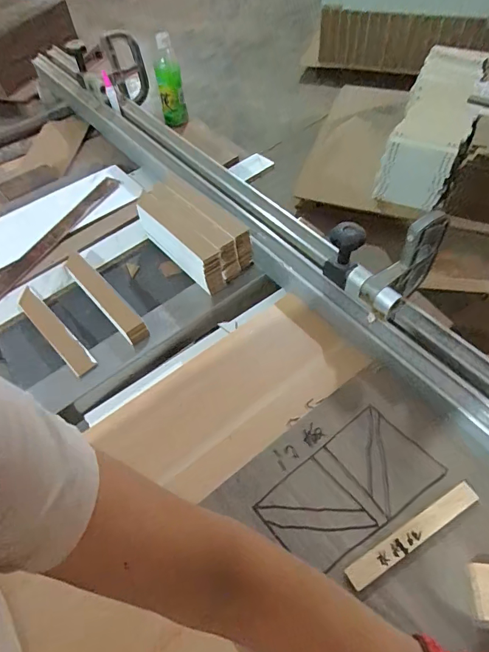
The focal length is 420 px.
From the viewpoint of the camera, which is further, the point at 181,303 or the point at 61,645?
the point at 181,303

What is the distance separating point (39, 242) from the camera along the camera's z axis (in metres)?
0.858

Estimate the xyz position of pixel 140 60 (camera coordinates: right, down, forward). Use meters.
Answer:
(-0.241, -0.615, 0.975)

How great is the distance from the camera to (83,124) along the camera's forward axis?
1.122 m

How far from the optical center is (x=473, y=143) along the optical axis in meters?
1.671

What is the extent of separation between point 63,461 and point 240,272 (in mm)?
558

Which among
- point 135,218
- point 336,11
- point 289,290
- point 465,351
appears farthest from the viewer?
point 336,11

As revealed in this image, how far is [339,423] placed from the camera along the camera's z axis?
57.2 centimetres

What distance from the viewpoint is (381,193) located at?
1.881 meters

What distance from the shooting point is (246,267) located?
30.13 inches

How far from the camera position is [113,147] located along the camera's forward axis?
1.161 metres

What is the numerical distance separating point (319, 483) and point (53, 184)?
0.853 meters

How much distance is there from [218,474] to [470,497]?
0.978 feet

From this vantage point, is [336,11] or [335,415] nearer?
[335,415]

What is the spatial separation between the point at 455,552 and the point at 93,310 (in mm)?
645

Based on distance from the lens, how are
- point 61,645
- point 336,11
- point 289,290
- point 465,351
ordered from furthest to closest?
point 336,11, point 289,290, point 465,351, point 61,645

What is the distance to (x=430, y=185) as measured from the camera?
177.5cm

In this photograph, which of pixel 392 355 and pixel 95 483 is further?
pixel 392 355

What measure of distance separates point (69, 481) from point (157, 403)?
352mm

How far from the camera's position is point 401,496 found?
51.1 cm

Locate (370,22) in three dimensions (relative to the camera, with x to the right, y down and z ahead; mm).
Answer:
(677, -1636, 2273)

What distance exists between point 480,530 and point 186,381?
408 mm

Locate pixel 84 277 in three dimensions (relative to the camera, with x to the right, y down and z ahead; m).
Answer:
(-0.299, -0.090, 0.789)
